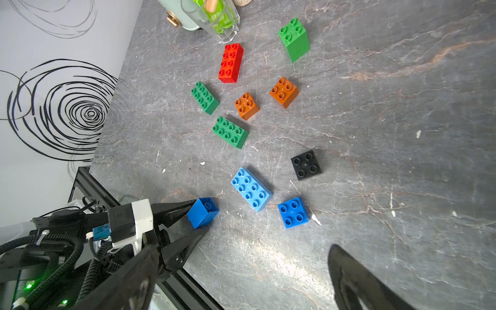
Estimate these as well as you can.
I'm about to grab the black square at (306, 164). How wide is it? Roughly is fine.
Maybe 3 cm.

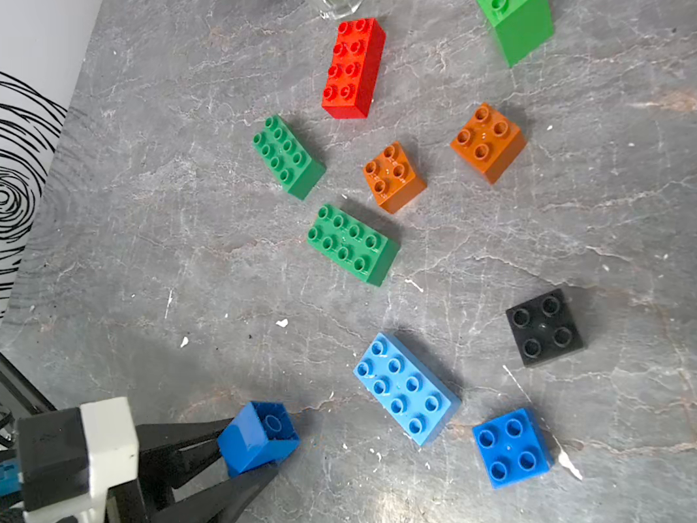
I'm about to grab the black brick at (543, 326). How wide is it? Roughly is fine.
Maybe 3 cm.

